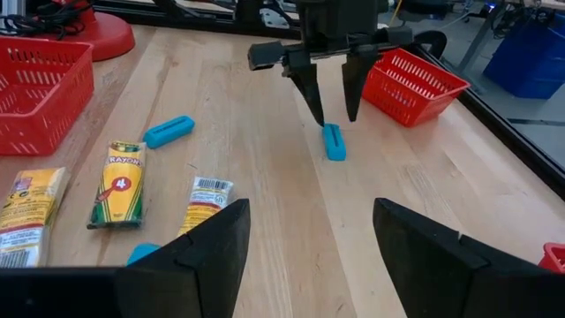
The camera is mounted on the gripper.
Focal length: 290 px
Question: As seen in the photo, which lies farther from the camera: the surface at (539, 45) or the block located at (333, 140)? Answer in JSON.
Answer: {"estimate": "surface at (539, 45)"}

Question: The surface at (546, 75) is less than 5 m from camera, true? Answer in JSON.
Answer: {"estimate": true}

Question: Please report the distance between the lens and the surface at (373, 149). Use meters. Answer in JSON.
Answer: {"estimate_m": 0.362}

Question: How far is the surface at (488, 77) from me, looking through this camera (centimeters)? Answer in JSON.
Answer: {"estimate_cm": 290.7}

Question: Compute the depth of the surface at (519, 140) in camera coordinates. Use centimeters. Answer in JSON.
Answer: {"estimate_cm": 39.7}

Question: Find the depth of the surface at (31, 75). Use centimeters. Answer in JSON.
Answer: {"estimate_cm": 34.6}

